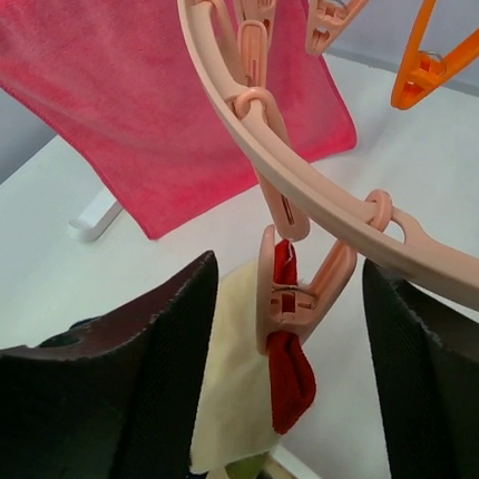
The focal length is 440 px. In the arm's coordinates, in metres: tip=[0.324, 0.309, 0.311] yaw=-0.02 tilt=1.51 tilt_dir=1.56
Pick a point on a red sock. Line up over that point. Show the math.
Red sock: at (291, 371)
Where the gripper would land: (288, 264)
Gap right in the image ≈ -0.001 m
Gap up in the image ≈ -0.032 m
Image right, in the arm's axes = (cos(yaw), sin(yaw)) = (cos(-0.02), sin(-0.02)) = (1.000, -0.020)
Image up, in the arm's axes = (-sin(yaw), cos(yaw)) = (0.020, 1.000)
Move = gap right × image right + gap up × image up = -0.001 × (1.000, -0.020) + (-0.032) × (0.020, 1.000) = (-0.002, -0.032) m
Goal = tip + move = (0.324, 0.309) + (-0.002, -0.032) = (0.322, 0.277) m
Distance to move = √((-0.002)² + (-0.032)²) = 0.032 m
Lined up before moving (within 0.02 m)? 0.032 ≥ 0.02, so no
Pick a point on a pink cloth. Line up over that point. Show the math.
Pink cloth: at (84, 45)
Where the gripper would land: (288, 264)
Gap right in the image ≈ -0.189 m
Gap up in the image ≈ 0.256 m
Image right, in the arm's axes = (cos(yaw), sin(yaw)) = (cos(-0.02), sin(-0.02)) = (1.000, -0.020)
Image up, in the arm's axes = (-sin(yaw), cos(yaw)) = (0.020, 1.000)
Move = gap right × image right + gap up × image up = -0.189 × (1.000, -0.020) + 0.256 × (0.020, 1.000) = (-0.184, 0.260) m
Goal = tip + move = (0.324, 0.309) + (-0.184, 0.260) = (0.140, 0.569) m
Distance to move = √((-0.184)² + 0.260²) = 0.319 m
Lined up before moving (within 0.02 m)? 0.319 ≥ 0.02, so no
